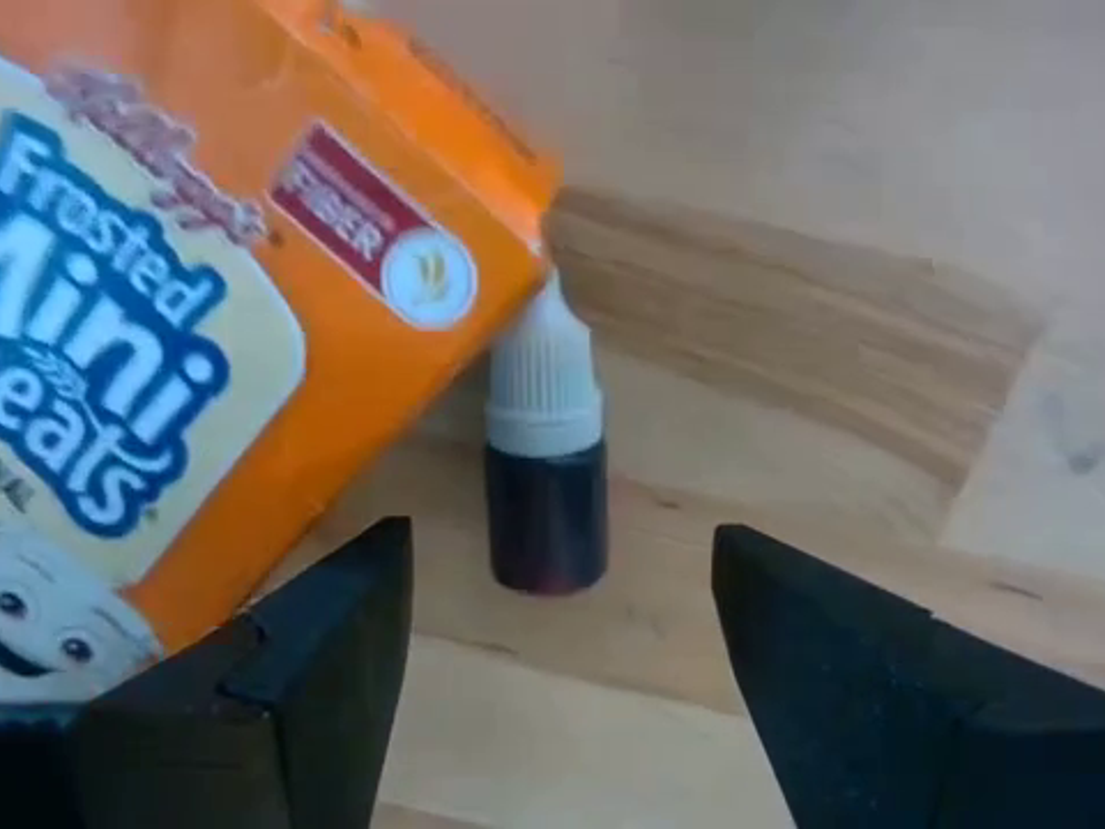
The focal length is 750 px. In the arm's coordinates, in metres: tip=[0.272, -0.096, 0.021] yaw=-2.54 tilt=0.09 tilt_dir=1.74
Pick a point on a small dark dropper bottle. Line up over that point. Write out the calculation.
Small dark dropper bottle: at (542, 461)
Going straight down, the gripper lands at: (565, 547)
Offset right in the picture ≈ -0.003 m
Offset up in the picture ≈ 0.014 m
Picture right, in the arm's axes = (cos(yaw), sin(yaw)) = (cos(-2.54), sin(-2.54)) = (-0.824, -0.566)
Picture up, in the arm's axes = (-sin(yaw), cos(yaw)) = (0.566, -0.824)
Move = offset right × picture right + offset up × picture up = -0.003 × (-0.824, -0.566) + 0.014 × (0.566, -0.824) = (0.010, -0.010) m
New position = tip + move = (0.272, -0.096) + (0.010, -0.010) = (0.282, -0.106) m
Length of the move = √(0.010² + (-0.010)²) = 0.014 m
Lined up before moving (within 0.02 m)? 0.014 < 0.02, so yes
